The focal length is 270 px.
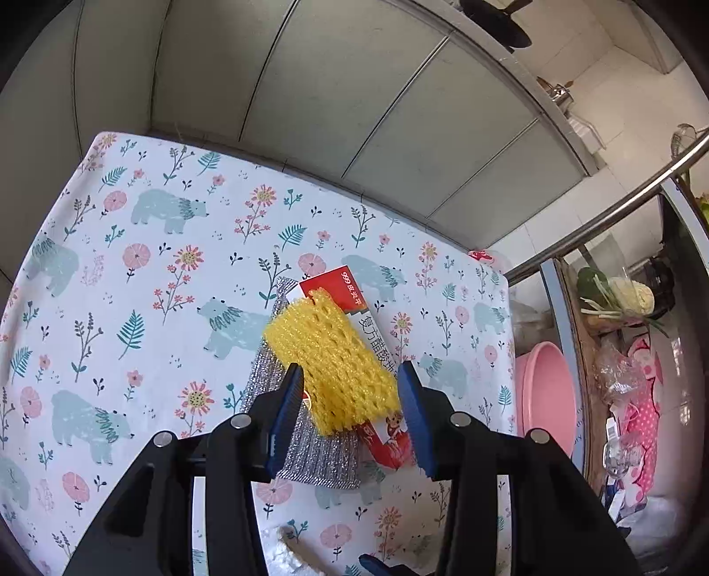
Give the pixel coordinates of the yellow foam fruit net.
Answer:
[330, 377]

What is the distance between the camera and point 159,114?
60.5cm

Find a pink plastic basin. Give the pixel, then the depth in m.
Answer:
[547, 395], 0.405 m

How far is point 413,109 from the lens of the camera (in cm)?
66.1

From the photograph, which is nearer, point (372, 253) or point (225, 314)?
point (225, 314)

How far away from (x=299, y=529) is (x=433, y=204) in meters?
1.094

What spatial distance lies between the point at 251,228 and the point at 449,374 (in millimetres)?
218

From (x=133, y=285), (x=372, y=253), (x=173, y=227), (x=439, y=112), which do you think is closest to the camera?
(x=133, y=285)

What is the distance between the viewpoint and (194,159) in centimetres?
18.4

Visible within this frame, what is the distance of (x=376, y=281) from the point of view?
24.0 centimetres

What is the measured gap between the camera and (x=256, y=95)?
61.5 centimetres

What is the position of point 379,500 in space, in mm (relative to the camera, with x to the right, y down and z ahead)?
(20, 148, 164)

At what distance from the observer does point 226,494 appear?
0.048 metres

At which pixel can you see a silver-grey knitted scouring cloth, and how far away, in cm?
(317, 452), 15.3 cm

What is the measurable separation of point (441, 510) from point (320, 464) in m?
0.131

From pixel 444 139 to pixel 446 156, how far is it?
7.0 cm

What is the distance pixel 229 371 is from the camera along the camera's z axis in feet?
0.509

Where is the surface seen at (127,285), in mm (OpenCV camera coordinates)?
(-151, -11, 137)

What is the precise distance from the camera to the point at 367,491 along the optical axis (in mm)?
163

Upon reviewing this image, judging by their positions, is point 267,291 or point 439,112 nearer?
point 267,291
